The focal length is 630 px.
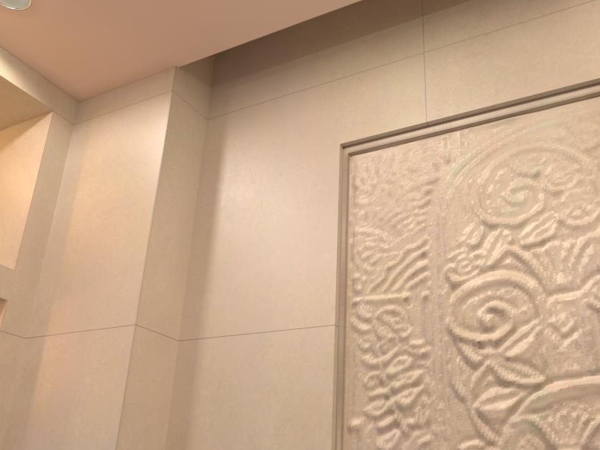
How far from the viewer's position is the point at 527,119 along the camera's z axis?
1.33 meters

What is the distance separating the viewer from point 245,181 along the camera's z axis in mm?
1622

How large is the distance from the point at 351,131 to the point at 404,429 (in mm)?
695

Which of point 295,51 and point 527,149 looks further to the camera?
point 295,51

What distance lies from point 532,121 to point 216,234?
79 centimetres

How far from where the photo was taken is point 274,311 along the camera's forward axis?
1.42m

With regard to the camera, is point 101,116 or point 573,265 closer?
point 573,265

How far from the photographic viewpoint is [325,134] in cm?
155

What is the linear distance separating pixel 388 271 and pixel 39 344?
34.6 inches

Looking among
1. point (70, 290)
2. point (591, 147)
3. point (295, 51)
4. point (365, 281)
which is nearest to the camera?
point (591, 147)

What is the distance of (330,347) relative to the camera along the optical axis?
1313mm

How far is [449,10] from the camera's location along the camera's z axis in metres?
1.51

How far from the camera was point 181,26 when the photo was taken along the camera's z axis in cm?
157

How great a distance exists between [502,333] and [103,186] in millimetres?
1066

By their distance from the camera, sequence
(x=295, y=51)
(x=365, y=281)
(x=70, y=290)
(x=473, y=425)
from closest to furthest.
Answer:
1. (x=473, y=425)
2. (x=365, y=281)
3. (x=70, y=290)
4. (x=295, y=51)

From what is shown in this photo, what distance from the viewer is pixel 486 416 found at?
1131 mm

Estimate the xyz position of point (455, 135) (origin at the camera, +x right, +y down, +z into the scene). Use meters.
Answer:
(0.34, -0.20, 1.40)

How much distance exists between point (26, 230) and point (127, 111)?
419 millimetres

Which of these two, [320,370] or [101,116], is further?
[101,116]

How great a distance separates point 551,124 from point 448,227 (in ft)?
0.95

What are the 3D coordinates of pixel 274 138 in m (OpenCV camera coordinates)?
(-0.07, -0.22, 1.63)

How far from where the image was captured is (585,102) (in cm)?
128

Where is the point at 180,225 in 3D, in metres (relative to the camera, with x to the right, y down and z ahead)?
(-0.30, 0.00, 1.61)
